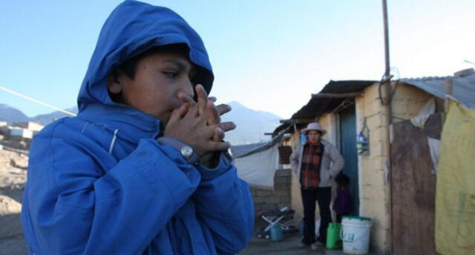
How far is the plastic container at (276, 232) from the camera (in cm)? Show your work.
Edges: (277, 223), (277, 241)
Actual size: about 38.6 cm
Size in the image = 241 - 223 = 18 px
Focal length: about 380 px
Depth = focal length * actual size / size in the image = 380 * 38.6 / 18 = 814.9 cm
